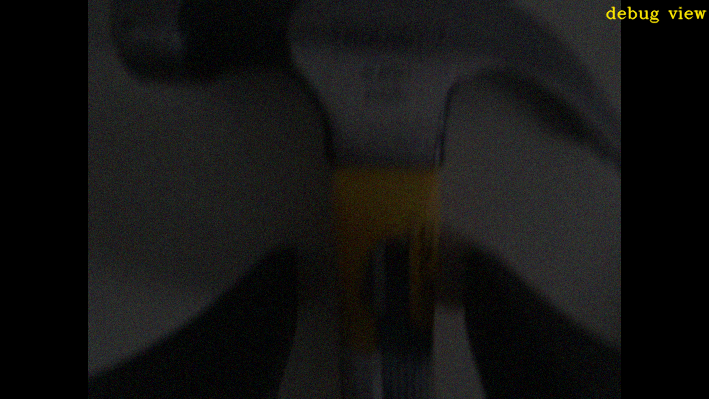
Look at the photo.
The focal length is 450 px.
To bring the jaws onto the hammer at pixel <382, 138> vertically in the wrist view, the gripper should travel 5 centimeters up.
